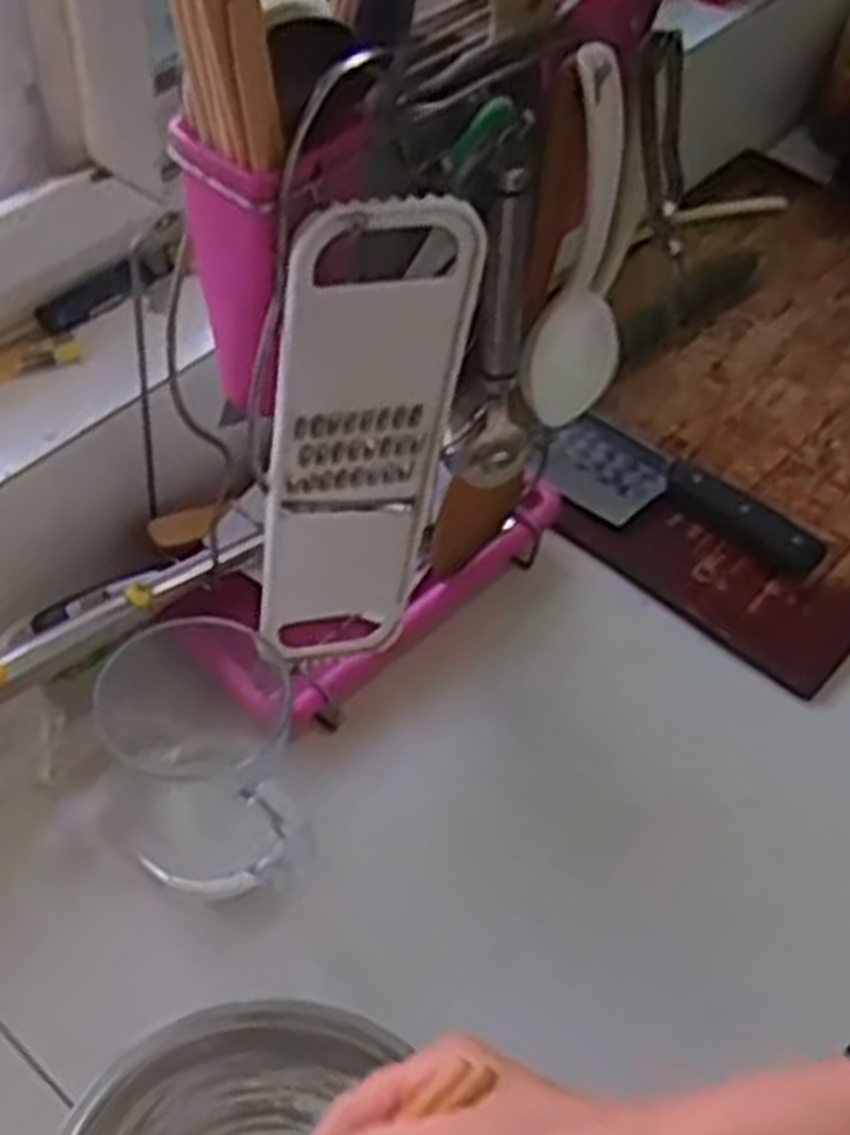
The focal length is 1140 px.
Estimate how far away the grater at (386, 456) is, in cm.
54.6
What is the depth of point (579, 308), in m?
0.537
